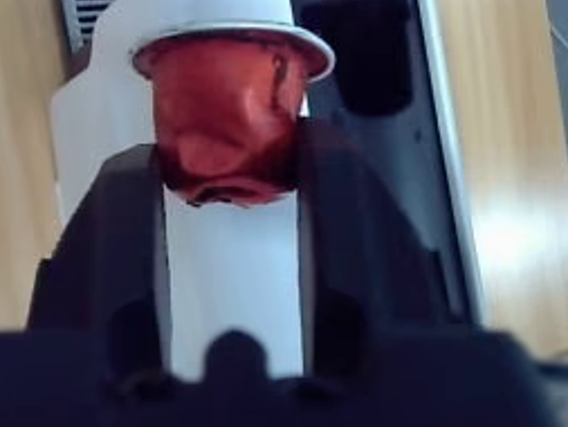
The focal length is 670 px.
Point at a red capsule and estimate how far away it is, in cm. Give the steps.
Pixel: (232, 120)
Edge pixels: (223, 34), (229, 200)
Size in the image = √((229 - 223)² + (200 - 34)²) = 166 px
Actual size ≈ 2.9 cm
Depth = focal length · actual size / size in the image = 670 · 2.9 / 166 = 11.7 cm
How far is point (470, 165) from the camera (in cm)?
50.7
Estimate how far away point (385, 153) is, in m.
0.20
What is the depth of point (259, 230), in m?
0.20
